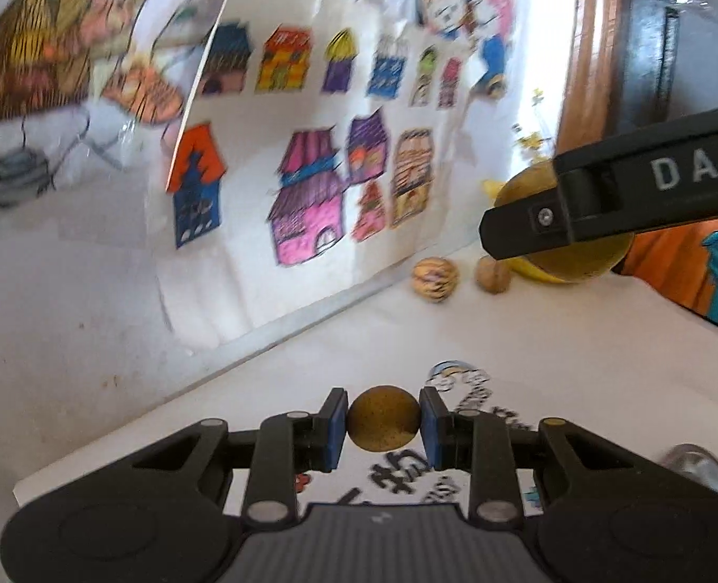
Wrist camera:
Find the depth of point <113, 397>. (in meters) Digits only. 0.238
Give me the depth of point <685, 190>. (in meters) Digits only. 0.059
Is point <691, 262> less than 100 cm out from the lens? yes
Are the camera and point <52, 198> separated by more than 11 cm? yes
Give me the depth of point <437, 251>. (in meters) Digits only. 0.521
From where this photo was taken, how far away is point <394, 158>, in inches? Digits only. 14.5
